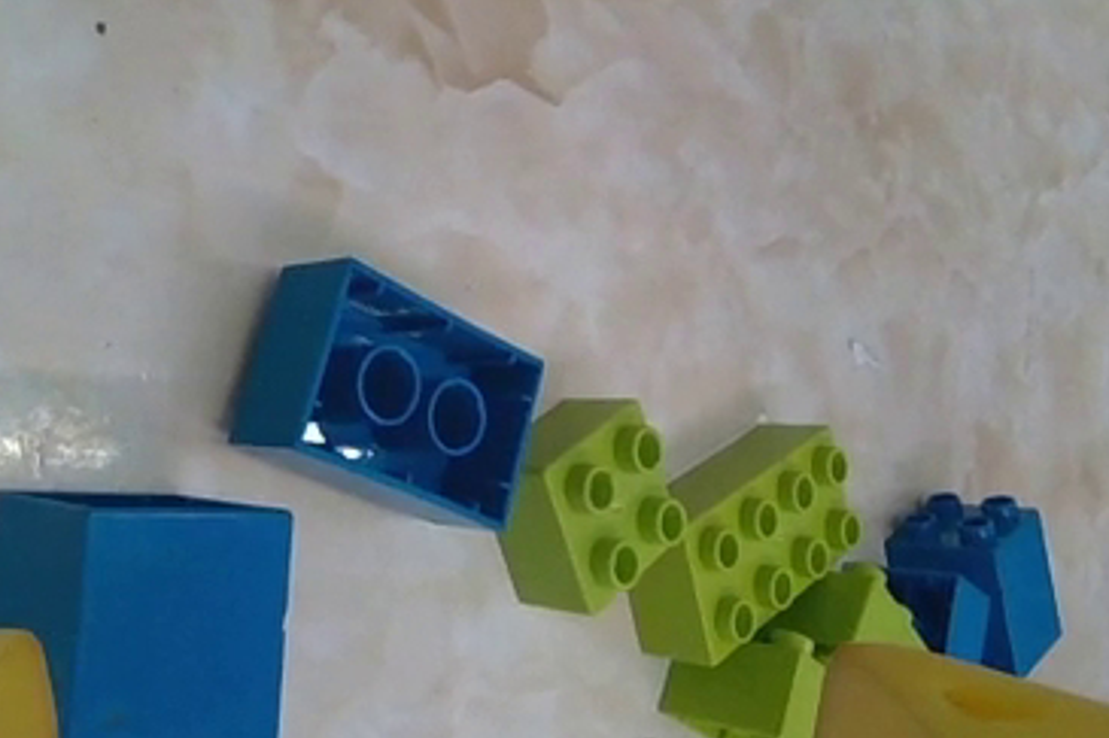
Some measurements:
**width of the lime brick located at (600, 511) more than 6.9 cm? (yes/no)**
no

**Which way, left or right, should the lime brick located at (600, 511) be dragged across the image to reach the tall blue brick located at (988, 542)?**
right

